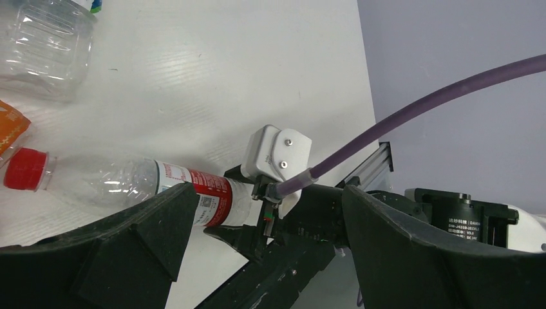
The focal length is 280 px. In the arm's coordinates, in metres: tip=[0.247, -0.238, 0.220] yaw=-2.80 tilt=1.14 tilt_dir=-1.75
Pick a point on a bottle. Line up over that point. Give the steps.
Bottle: pixel (101, 183)
Going straight down, the gripper lands at: (147, 177)
Gap right in the picture ≈ -0.033 m
Gap up in the picture ≈ -0.004 m
Picture right, in the arm's axes = (cos(yaw), sin(yaw)) = (cos(-2.80), sin(-2.80)) = (-0.942, -0.335)
Picture up, in the arm's axes = (-sin(yaw), cos(yaw)) = (0.335, -0.942)
Move = gap right · picture right + gap up · picture up = -0.033 · (-0.942, -0.335) + (-0.004) · (0.335, -0.942) = (0.030, 0.015) m
Goal = tip + move = (0.247, -0.238) + (0.030, 0.015) = (0.277, -0.223) m
Length of the move = √(0.030² + 0.015²) = 0.034 m
Lined up before the move (within 0.02 m)? 0.034 ≥ 0.02, so no
